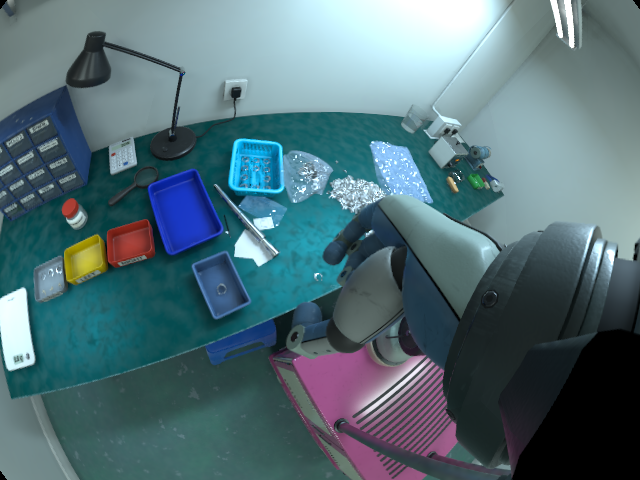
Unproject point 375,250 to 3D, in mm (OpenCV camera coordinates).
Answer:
(33, 6, 139)

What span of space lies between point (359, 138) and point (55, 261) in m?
1.237

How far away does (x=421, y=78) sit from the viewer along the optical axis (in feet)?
3.495

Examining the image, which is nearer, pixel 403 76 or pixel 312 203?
pixel 312 203

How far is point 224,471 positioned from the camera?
0.752 meters

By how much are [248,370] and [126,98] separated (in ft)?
4.326

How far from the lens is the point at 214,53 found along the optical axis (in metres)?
0.550

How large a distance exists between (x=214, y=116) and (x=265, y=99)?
21.9 centimetres

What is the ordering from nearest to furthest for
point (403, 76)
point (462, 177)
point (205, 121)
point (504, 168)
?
point (205, 121) → point (403, 76) → point (462, 177) → point (504, 168)

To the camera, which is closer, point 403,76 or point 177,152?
point 177,152

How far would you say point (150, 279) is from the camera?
47.8 centimetres

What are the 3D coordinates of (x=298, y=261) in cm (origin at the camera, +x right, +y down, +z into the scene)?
(-5.8, 5.8, 64.1)

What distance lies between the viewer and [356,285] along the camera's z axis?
81 millimetres

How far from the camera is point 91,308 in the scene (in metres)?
0.380

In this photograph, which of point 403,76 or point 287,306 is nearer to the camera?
point 287,306

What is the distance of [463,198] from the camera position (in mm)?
1122

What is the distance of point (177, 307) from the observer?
1.567ft

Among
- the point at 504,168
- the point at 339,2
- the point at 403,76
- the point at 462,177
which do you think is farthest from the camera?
the point at 504,168

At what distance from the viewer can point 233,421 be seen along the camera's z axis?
3.026 ft

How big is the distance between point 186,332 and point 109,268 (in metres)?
0.274

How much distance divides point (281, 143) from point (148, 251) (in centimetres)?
59.1

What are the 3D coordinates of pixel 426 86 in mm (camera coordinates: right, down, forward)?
(654, -943, 1147)

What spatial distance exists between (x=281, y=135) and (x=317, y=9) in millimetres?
511
